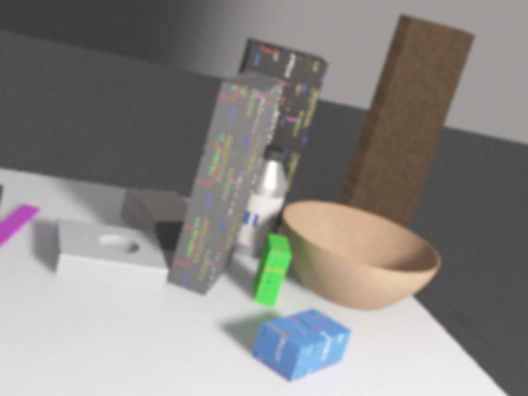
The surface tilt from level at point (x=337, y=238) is 57 degrees.
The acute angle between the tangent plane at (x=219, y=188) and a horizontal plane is 90 degrees.
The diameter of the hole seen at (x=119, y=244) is 44 mm.
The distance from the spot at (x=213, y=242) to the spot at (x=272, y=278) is 81 mm.
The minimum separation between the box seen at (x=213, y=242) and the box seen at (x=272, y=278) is 36 mm.
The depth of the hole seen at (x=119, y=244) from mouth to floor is 10 mm.
